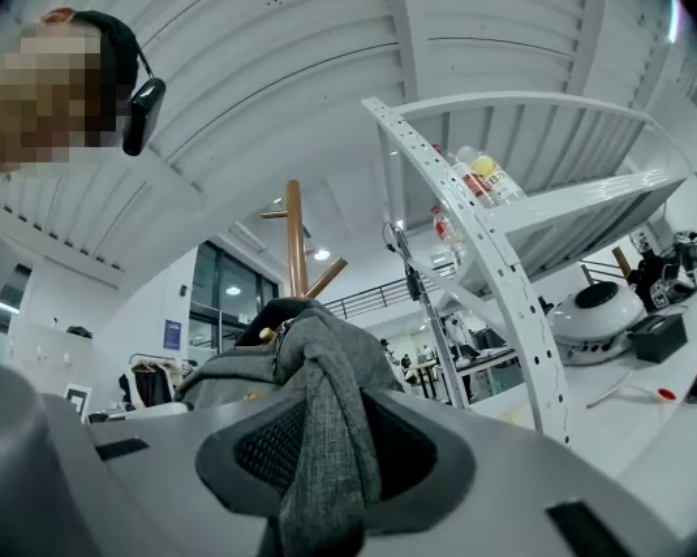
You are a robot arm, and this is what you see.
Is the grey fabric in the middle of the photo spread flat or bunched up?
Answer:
It is bunched up and draped, with part of it hanging down in front.
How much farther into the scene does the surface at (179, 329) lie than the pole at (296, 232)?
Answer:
2.17 m
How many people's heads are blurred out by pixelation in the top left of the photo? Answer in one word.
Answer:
One
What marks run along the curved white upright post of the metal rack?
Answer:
A series of small dark holes runs along it.
